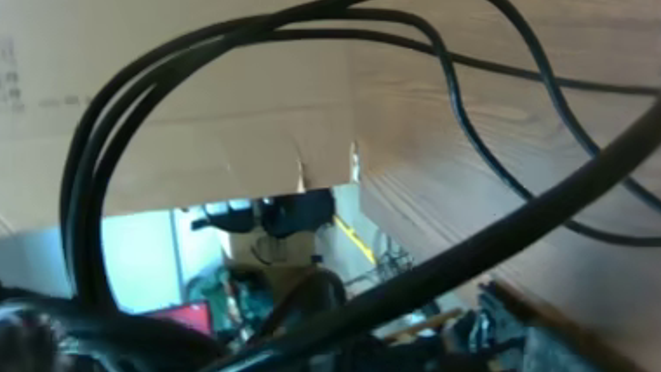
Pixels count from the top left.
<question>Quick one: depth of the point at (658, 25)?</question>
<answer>40.4cm</answer>
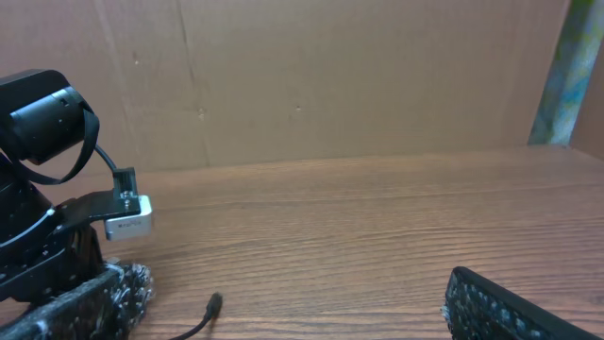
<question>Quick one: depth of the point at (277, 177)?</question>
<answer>57.7cm</answer>
